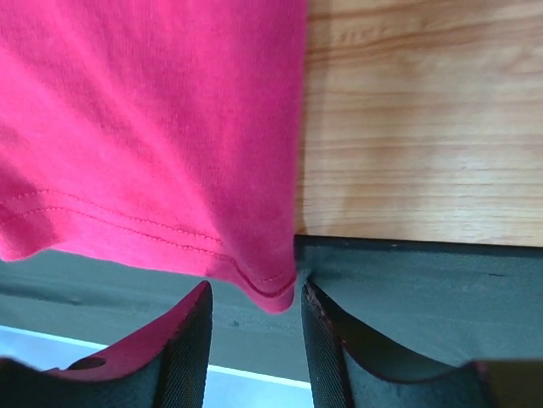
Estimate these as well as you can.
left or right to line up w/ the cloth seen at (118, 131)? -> With the gripper as reference, the cloth sits to the left.
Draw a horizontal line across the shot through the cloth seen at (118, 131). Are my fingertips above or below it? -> In the shot, the fingertips are below the cloth seen at (118, 131).
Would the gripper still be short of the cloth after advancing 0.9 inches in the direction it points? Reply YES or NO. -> NO
